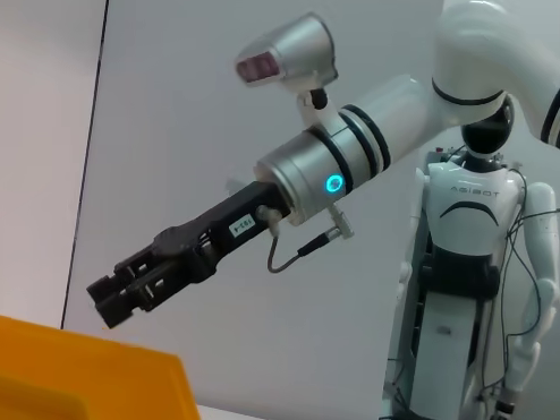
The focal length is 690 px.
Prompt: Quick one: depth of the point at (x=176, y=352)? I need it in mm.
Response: 827mm

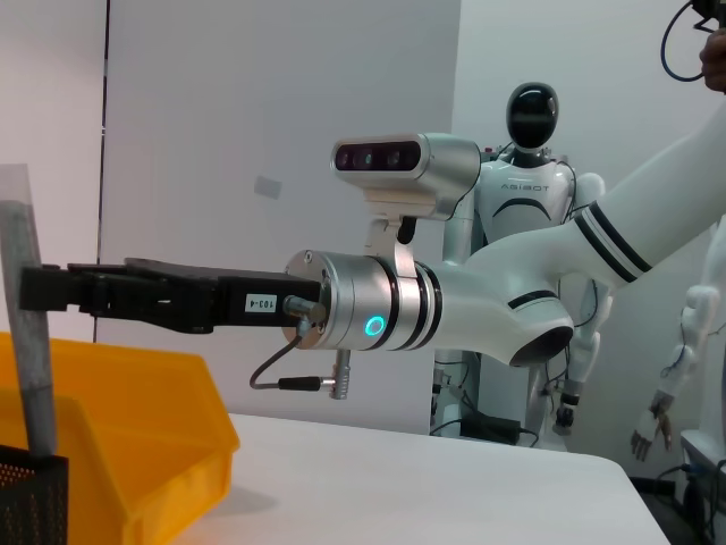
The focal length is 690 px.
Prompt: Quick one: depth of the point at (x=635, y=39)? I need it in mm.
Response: 2424mm

